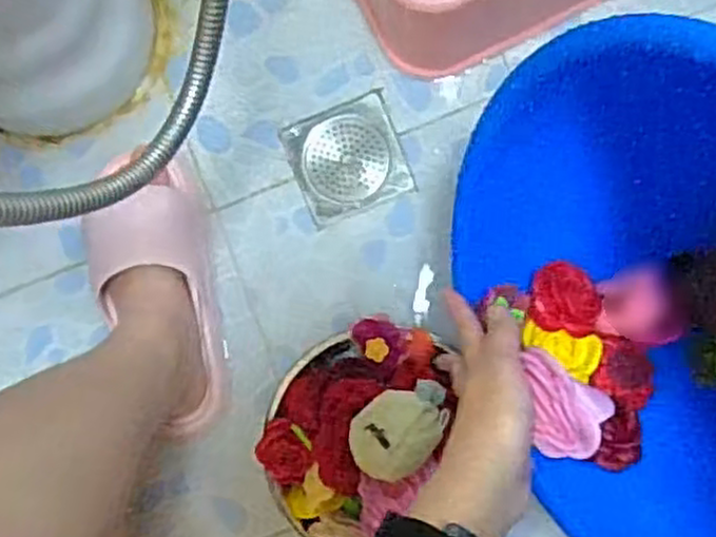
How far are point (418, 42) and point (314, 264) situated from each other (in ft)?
0.72

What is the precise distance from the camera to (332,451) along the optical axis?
1.947 feet

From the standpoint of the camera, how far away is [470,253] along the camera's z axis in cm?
51.4

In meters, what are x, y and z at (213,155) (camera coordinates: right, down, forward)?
(-0.136, -0.106, 0.748)

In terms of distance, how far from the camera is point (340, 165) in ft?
2.41

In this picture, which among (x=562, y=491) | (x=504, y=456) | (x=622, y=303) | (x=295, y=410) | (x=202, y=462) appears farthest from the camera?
(x=202, y=462)

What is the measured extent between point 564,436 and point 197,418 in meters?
0.35

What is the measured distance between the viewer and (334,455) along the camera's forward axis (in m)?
0.59

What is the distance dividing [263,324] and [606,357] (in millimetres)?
321

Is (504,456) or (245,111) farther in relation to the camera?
(245,111)

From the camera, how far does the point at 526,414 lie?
40.5 centimetres

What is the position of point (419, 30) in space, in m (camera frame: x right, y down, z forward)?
(0.053, -0.208, 0.694)

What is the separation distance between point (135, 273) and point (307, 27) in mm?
293

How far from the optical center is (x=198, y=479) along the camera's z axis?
0.72 metres

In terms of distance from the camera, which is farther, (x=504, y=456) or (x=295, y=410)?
(x=295, y=410)

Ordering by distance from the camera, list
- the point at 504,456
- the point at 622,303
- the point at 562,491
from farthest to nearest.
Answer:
the point at 622,303 > the point at 562,491 > the point at 504,456

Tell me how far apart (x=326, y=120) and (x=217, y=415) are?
0.29m

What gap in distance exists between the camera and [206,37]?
1.370ft

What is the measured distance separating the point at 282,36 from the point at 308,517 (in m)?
0.45

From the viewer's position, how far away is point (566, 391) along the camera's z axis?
49.2cm

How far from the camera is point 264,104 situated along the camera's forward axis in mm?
764

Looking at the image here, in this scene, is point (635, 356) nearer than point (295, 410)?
Yes

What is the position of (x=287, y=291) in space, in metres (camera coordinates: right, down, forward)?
(-0.066, 0.022, 0.732)
